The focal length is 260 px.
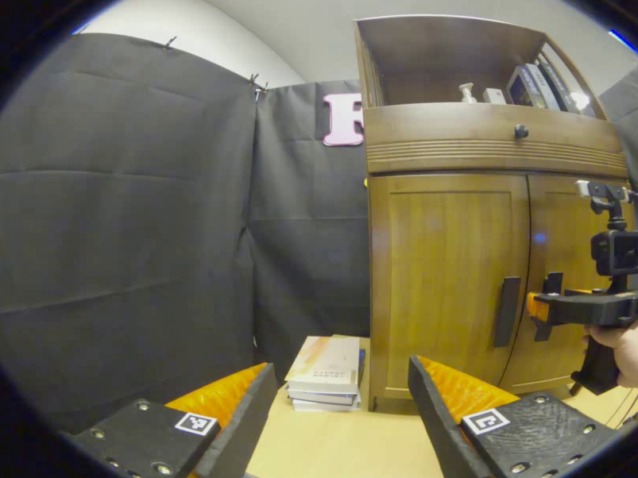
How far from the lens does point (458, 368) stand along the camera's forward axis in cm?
39.8

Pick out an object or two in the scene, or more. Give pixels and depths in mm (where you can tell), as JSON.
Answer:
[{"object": "pale wooden table", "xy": [341, 446]}, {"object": "brown wooden double-door shoe cabinet", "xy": [484, 263], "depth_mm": 375}]

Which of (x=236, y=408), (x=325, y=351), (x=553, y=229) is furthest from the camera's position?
(x=325, y=351)

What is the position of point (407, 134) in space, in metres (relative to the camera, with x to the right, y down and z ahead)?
(0.161, -0.221, 0.412)

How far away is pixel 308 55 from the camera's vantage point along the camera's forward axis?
1.868 metres

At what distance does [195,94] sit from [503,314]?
1426 mm

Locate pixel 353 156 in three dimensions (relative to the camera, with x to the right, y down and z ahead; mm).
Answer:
(147, -411, 1042)

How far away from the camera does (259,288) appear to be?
3.617 feet

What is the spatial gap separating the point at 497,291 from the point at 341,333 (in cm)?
80.4

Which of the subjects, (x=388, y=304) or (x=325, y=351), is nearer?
(x=388, y=304)

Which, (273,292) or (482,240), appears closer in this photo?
(482,240)

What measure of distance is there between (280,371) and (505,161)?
1.270 m

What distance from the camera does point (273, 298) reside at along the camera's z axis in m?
1.092

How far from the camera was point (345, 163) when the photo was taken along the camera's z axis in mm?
1051

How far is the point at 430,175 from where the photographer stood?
15.84 inches

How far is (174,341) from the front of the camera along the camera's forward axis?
76.4cm

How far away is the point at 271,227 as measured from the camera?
3.625 feet

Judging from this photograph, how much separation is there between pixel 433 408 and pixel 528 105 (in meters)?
0.807
